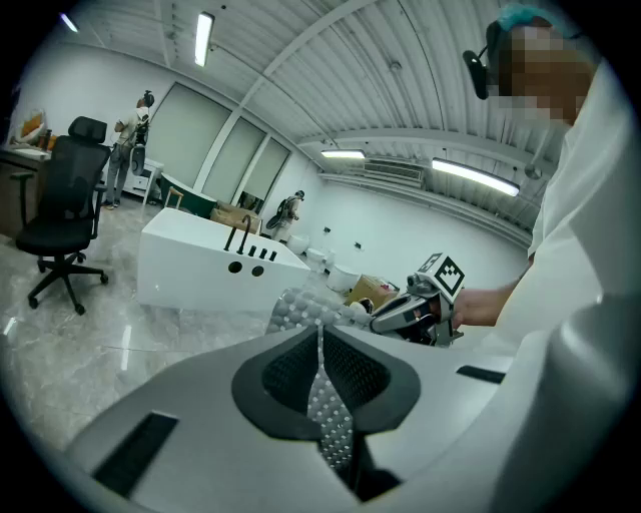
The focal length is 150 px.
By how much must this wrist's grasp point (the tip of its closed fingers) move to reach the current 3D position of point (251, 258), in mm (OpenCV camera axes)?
(-540, -27, 1019)

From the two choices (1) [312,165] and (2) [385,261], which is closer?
(2) [385,261]

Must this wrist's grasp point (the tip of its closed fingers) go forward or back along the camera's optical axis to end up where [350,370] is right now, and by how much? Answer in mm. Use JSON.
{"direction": "back", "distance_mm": 34}

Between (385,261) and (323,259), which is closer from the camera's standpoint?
(385,261)

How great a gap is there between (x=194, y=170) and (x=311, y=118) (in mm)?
2688

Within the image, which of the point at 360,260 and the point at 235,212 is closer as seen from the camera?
the point at 235,212

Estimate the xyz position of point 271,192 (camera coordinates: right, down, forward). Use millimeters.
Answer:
(-1301, -1685, 3855)

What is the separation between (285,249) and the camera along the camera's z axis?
1815mm

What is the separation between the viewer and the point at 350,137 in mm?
2246

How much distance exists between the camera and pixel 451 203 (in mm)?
2047

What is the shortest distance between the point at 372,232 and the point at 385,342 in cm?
350.4

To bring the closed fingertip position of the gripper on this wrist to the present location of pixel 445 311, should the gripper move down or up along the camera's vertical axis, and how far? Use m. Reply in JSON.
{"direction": "down", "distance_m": 0.041}

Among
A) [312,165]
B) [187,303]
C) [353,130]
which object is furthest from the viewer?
[312,165]

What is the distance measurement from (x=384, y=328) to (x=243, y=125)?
4456 millimetres

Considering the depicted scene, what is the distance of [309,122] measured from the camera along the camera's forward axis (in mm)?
2571

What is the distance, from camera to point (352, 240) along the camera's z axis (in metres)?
3.651

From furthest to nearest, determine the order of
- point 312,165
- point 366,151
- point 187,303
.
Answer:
point 312,165
point 366,151
point 187,303

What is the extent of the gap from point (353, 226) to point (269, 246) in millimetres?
2539

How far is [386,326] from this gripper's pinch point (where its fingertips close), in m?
0.183

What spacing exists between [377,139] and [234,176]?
3207mm

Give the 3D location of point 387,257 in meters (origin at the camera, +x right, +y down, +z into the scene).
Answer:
(1.413, 0.049, 3.028)

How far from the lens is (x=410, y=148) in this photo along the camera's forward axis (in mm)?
1962

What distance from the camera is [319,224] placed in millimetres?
4430

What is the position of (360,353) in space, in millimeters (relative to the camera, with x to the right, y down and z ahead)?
(21, 52, 71)

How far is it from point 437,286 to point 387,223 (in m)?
3.290

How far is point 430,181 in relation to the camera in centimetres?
241.8

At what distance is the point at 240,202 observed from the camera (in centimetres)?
355.3
